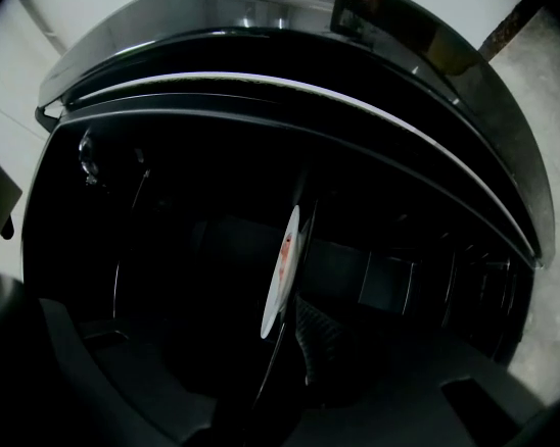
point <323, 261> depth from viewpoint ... 38.9 cm.
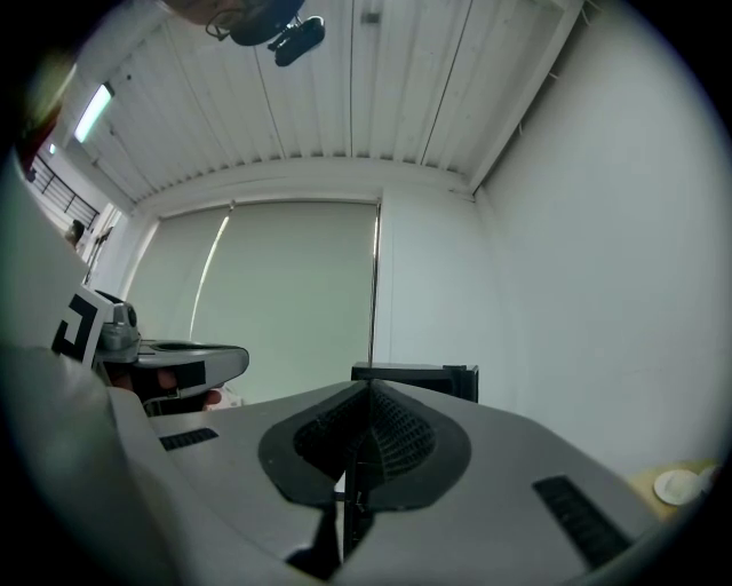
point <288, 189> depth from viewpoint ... 177.6 cm.
